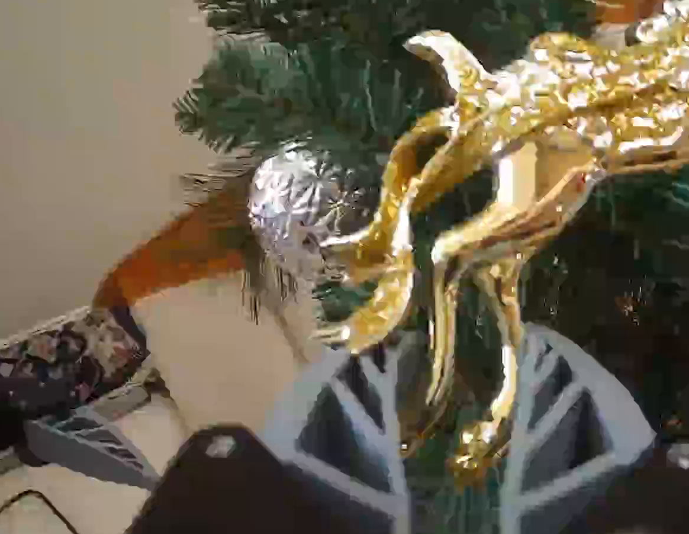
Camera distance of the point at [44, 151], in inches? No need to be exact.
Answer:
~56 in
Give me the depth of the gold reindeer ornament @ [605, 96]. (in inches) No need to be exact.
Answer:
~4 in
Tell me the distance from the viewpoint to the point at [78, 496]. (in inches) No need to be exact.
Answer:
~56 in
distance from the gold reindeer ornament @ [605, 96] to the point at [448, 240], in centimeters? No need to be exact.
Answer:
~4 cm
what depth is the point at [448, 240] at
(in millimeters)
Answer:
~101 mm
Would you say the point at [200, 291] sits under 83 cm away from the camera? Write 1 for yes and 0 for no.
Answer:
0
